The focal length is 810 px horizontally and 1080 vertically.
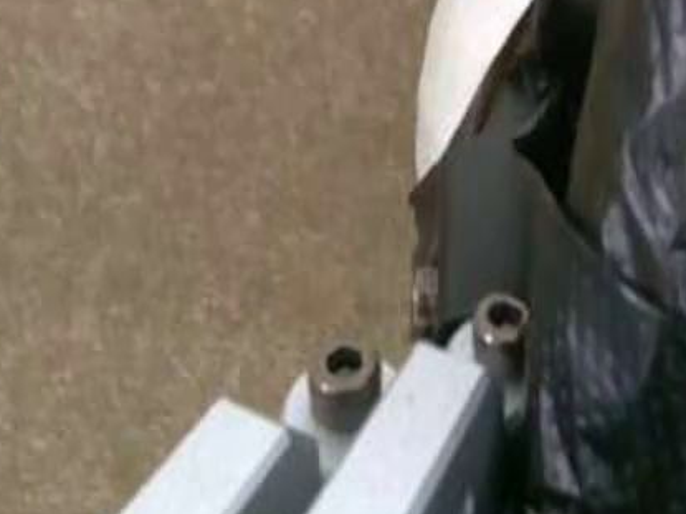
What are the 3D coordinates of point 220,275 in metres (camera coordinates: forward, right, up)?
(0.379, -0.053, -0.005)

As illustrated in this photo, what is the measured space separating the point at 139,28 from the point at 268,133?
0.07m

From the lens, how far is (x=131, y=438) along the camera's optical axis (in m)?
0.37

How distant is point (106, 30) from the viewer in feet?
1.27

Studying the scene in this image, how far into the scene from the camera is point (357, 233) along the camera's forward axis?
0.39 m

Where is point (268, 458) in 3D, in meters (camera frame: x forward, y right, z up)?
(0.086, -0.007, -0.015)

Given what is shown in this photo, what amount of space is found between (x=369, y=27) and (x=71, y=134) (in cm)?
14.0

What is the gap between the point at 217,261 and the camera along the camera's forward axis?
0.38m

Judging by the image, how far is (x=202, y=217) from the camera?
381 mm

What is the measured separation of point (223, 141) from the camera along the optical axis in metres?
0.39

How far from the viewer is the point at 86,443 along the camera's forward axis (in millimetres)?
366

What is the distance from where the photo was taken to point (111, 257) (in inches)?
14.78

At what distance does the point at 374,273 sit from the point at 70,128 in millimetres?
144

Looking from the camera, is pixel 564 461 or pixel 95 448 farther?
pixel 95 448

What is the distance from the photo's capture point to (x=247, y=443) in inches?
3.44

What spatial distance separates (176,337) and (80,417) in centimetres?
4.4

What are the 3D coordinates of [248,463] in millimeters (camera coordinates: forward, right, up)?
(85, -9, -15)

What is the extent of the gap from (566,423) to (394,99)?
0.32 metres

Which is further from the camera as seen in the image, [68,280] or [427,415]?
[68,280]
